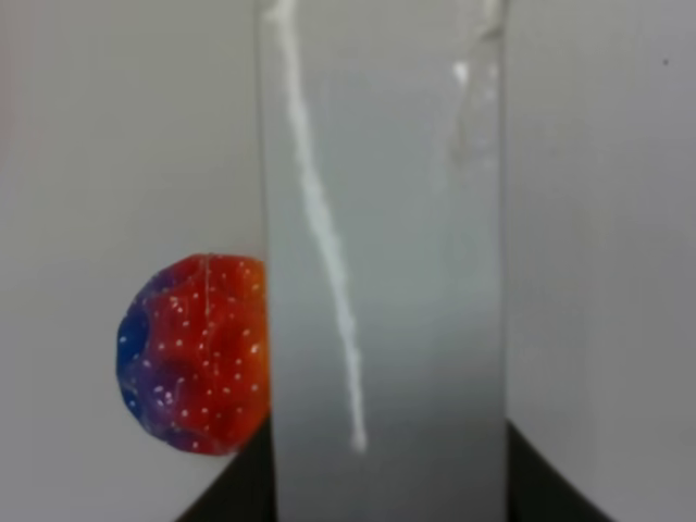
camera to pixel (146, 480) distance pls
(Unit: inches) It's about 10.8 in away.
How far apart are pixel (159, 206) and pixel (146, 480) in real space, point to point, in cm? Roughly 11.2 cm in a straight line.
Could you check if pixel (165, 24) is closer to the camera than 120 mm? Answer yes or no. no
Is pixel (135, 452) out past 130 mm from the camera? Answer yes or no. yes
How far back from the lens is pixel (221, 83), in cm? 25.3 cm.
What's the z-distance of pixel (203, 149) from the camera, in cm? 25.7 cm, roughly.
